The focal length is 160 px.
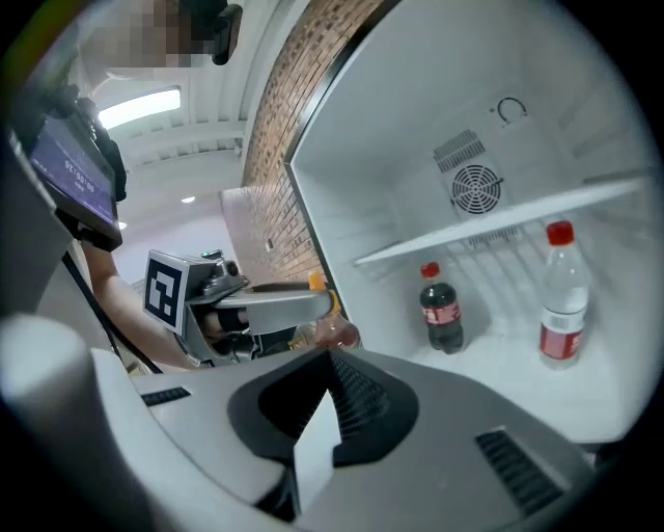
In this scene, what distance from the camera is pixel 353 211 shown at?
0.271m

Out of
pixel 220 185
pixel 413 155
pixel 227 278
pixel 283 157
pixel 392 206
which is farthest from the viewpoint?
pixel 220 185

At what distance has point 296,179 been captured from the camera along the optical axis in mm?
237

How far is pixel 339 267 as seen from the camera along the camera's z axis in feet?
0.802

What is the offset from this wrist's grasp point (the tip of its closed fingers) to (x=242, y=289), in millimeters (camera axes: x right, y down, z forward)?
(-88, -27, 49)

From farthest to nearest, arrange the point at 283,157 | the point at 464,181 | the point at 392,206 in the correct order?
the point at 283,157 > the point at 392,206 > the point at 464,181

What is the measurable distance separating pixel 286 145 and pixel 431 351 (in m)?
1.122

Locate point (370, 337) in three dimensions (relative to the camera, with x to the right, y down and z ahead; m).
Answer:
(0.071, 0.125, 0.254)

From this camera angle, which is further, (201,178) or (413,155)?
(201,178)

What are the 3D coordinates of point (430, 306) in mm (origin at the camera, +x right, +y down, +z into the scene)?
(157, 64, 218)

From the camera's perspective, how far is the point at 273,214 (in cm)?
124.6

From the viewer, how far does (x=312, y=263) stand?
98.8 centimetres

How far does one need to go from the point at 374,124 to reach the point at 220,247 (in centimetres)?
530.4

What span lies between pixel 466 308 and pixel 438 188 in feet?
0.795

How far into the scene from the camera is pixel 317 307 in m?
0.128

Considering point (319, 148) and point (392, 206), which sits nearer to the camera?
point (319, 148)

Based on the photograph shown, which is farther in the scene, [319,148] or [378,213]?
[378,213]

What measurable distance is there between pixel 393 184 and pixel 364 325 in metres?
0.295

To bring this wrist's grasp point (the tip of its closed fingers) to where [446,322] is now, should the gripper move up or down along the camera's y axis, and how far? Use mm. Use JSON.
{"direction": "down", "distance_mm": 36}

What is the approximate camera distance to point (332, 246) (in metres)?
0.244

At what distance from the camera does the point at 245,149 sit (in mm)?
1388

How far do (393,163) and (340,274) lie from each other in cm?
26.1

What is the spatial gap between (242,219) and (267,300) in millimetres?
2749

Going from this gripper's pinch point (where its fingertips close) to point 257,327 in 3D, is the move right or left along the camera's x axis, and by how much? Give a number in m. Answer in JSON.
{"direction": "left", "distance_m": 0.054}

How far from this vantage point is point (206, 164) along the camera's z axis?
1.459 meters

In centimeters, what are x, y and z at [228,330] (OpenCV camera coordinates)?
(-9.1, 5.9, 12.1)

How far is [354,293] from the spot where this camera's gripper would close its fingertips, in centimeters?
15.0
